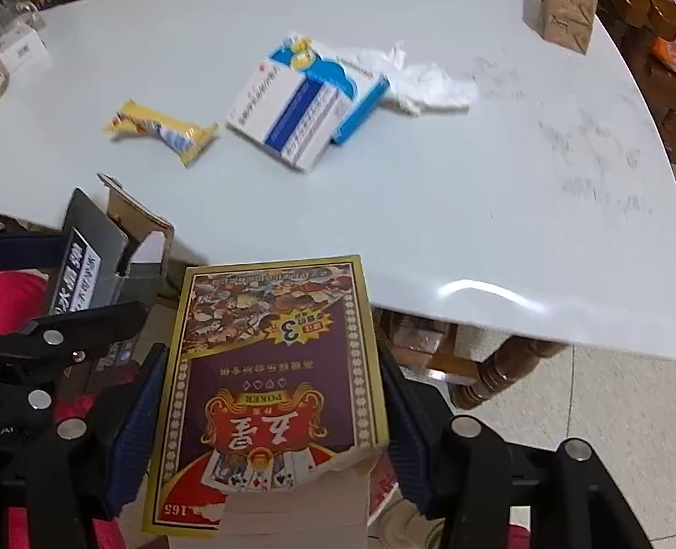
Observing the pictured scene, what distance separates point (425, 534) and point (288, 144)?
54.8 cm

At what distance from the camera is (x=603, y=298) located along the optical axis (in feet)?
0.731

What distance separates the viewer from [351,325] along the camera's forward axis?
0.365ft

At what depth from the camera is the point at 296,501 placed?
8.5 cm

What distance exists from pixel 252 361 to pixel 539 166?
264 mm

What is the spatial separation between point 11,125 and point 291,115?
1.263 feet

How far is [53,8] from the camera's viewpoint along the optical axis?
54.4cm

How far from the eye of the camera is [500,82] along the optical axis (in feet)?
1.041

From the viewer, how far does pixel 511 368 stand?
1.509 ft

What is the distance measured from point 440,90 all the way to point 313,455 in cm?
28.9

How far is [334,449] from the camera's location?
0.287 ft

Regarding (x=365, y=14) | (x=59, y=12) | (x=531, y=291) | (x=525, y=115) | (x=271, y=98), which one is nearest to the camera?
(x=531, y=291)

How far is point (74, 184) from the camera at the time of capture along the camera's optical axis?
0.293 m

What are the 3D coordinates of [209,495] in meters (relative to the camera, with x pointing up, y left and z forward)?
(-0.052, 0.027, 0.080)

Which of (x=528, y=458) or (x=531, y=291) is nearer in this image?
(x=528, y=458)

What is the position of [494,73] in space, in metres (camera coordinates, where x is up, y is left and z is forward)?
(0.181, -0.154, 0.324)

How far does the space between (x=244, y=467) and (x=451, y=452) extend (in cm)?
4.6

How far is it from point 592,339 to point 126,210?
26.4cm

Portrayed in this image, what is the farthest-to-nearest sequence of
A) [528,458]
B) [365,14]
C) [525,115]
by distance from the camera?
1. [365,14]
2. [525,115]
3. [528,458]

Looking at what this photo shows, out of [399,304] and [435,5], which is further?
[435,5]

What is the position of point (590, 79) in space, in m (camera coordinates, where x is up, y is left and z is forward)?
(0.191, -0.272, 0.322)

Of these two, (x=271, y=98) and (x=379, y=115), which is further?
(x=379, y=115)

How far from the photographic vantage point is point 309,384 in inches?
3.89
